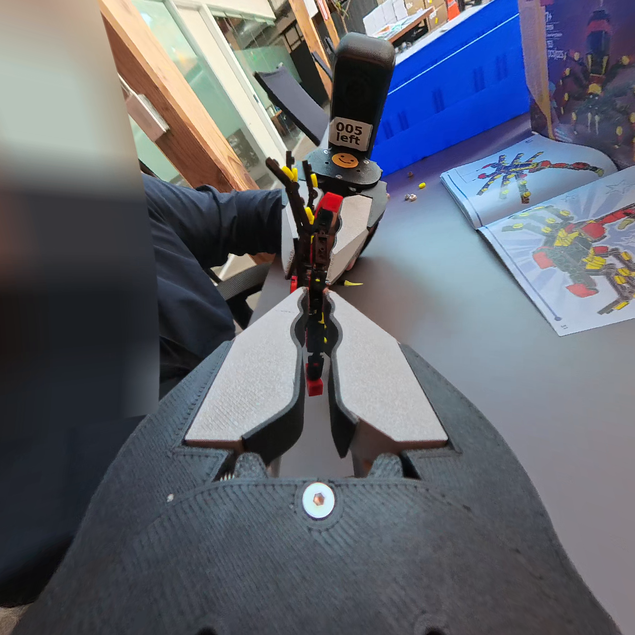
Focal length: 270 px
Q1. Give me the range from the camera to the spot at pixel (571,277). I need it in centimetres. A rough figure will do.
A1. Roughly 18 cm.

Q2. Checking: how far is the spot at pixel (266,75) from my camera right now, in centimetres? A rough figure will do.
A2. 97 cm, roughly.

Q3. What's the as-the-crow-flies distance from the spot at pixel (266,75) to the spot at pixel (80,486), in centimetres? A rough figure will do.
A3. Around 127 cm.

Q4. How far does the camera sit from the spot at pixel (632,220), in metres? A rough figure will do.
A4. Roughly 0.18 m from the viewpoint.

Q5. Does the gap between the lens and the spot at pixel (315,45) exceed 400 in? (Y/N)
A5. N.

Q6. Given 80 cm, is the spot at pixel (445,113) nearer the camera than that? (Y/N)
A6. Y.

